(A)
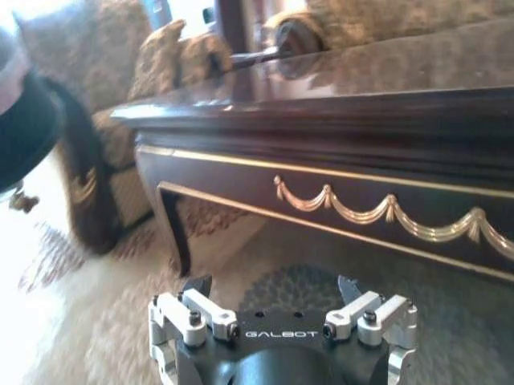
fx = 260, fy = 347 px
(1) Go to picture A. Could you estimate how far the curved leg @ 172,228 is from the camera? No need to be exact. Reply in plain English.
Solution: The curved leg @ 172,228 sits about 99 cm away.
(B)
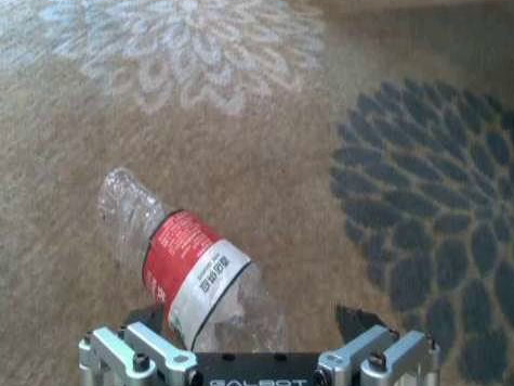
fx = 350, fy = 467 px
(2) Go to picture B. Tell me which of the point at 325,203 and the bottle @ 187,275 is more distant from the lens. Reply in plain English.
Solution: the point at 325,203
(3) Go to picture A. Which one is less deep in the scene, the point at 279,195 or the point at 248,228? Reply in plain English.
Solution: The point at 279,195 is closest.
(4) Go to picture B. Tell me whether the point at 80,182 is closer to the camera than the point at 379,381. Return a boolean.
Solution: false
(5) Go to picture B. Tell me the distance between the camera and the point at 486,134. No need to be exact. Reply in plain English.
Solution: Looks like 48 cm.
